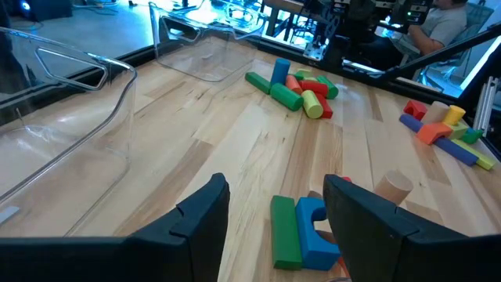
Trading the positions of the wooden cylinder at (394, 187) and the green bar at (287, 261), which of them, the green bar or the wooden cylinder at (394, 187), moves to the left?
the wooden cylinder

Knock the green bar into the wooden cylinder at (394, 187): which way does the wooden cylinder at (394, 187) go on camera, left or right?
right

Would a line sliding down from the top of the photo reach the wooden cylinder at (394, 187) before the green bar?
yes

With y measured upward from the image's bottom edge, which of the blue block at (321, 254) or the wooden cylinder at (394, 187) comes first when sorting by y ascending?
the blue block

